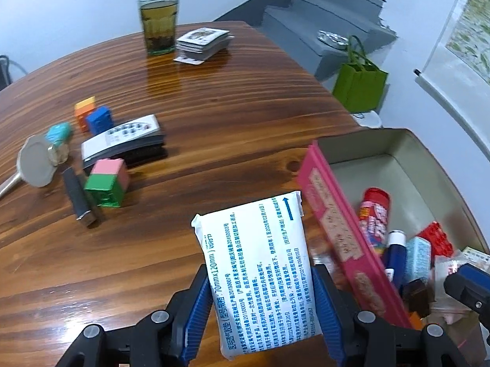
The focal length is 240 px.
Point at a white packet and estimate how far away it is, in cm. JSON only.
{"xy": [252, 244], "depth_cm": 11.0}
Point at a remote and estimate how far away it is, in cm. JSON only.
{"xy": [143, 126], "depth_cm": 26.1}
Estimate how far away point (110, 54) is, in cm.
40.3
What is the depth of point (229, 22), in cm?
56.7
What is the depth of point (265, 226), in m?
0.113
